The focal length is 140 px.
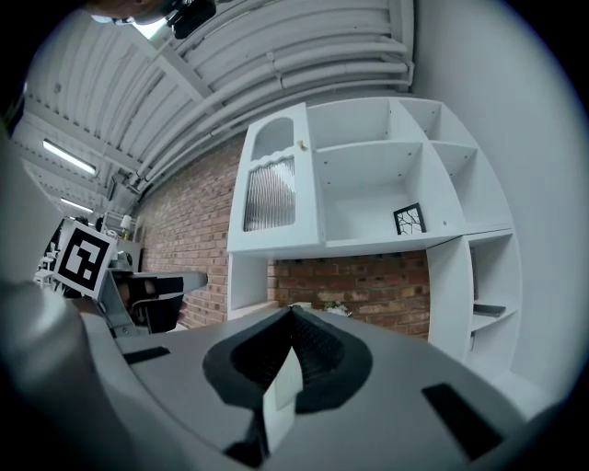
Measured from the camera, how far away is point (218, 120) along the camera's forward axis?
0.958 metres

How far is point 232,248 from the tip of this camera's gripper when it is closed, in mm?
355

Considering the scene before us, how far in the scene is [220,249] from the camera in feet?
2.746

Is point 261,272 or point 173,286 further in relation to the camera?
point 261,272

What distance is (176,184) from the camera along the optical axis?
53.11 inches

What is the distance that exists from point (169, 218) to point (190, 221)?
19.21 inches

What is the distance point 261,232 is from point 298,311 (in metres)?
0.302

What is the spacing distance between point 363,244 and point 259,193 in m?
0.345

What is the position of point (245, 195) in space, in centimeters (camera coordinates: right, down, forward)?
(-16.7, -13.9, 44.5)

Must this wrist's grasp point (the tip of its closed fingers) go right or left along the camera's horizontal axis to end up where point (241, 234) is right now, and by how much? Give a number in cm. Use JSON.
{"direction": "left", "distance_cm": 15.4}

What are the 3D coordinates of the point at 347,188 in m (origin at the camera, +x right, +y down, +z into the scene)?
(0.243, -0.224, 0.599)

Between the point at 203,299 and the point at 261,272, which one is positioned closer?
the point at 261,272

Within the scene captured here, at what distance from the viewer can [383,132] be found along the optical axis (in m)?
0.563

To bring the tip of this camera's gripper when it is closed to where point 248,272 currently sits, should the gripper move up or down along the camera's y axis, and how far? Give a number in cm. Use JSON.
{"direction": "down", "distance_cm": 8.2}

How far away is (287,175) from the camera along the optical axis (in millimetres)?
409

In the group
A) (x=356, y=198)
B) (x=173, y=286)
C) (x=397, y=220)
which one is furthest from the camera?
(x=356, y=198)

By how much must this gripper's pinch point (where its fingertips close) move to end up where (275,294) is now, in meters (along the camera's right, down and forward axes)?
(-0.087, 0.234, 0.545)

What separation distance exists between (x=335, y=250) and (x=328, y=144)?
2.070 ft

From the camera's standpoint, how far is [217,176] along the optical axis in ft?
3.463

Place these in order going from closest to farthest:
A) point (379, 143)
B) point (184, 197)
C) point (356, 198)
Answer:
point (379, 143), point (356, 198), point (184, 197)

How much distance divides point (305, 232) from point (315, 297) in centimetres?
39.3

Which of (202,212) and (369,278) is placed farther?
(202,212)

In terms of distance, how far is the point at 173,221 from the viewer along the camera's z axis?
1.145 m

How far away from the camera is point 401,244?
319 mm

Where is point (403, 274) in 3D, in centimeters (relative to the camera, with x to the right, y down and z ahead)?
(46.5, 16.2, 49.5)

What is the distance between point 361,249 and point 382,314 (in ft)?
1.140

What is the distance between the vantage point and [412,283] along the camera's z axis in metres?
0.472
